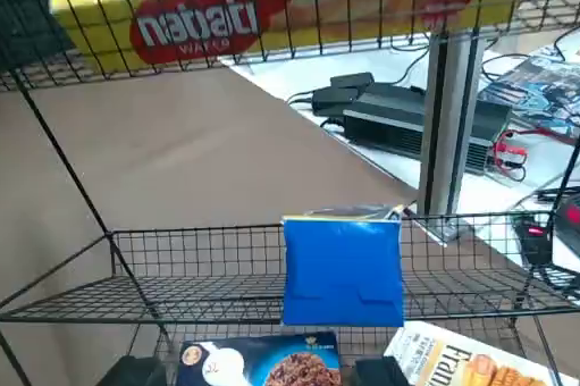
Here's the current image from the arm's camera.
Were the photo reflected across its vertical midline, where would the yellow pack at [178, 10] end up, left or right?

Right

Which is nearer the right edge of the frame, the yellow pack at [178, 10] or the blue snack pack at [343, 254]?

The blue snack pack

Scrolling through this picture from its upper end, which of the yellow pack at [178, 10] or the blue snack pack at [343, 254] do you come across first?

The yellow pack

